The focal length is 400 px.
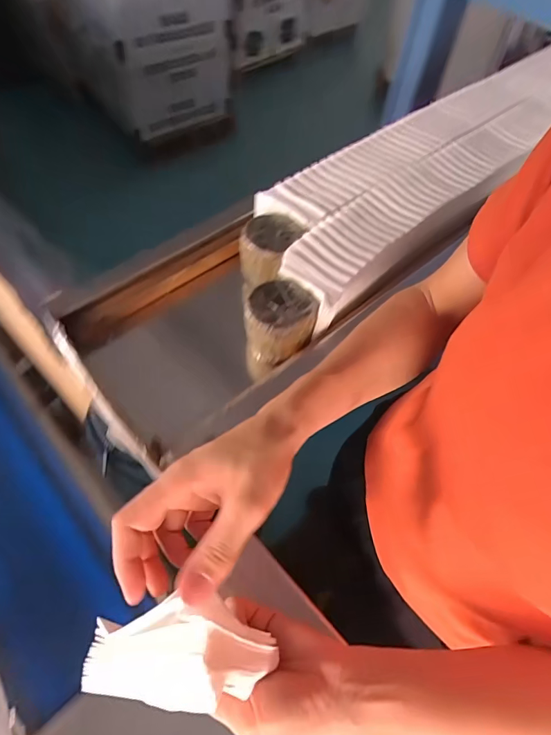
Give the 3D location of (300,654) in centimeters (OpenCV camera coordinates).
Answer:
(1.8, 21.0, 29.4)

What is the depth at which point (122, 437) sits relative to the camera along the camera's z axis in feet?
1.46

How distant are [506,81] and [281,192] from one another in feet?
1.83

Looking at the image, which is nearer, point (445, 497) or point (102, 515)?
point (445, 497)

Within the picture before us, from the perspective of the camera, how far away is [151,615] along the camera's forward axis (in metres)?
0.26

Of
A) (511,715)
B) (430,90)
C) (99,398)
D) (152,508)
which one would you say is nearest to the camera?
(152,508)

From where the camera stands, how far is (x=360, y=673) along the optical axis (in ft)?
0.94

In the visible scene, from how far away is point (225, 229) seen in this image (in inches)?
24.17

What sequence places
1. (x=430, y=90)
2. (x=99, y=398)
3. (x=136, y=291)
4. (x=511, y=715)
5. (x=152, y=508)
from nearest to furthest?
1. (x=152, y=508)
2. (x=511, y=715)
3. (x=99, y=398)
4. (x=136, y=291)
5. (x=430, y=90)

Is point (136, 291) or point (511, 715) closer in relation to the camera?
point (511, 715)

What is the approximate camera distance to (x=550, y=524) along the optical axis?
21.1 centimetres

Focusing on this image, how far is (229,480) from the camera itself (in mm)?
252

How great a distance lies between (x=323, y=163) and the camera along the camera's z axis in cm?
61.7

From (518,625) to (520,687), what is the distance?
0.141 feet

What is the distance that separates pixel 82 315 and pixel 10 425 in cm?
17.1

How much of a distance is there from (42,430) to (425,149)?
0.71 meters

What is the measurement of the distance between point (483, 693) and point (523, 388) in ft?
0.75

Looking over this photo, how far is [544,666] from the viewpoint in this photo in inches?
11.90

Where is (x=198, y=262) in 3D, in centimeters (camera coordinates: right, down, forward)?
(-11.7, -15.9, 60.9)

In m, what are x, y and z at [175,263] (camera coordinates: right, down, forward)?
(-0.146, -0.152, 0.587)

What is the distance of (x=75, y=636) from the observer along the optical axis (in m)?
0.42

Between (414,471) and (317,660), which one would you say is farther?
(414,471)

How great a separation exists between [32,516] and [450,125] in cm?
85.6
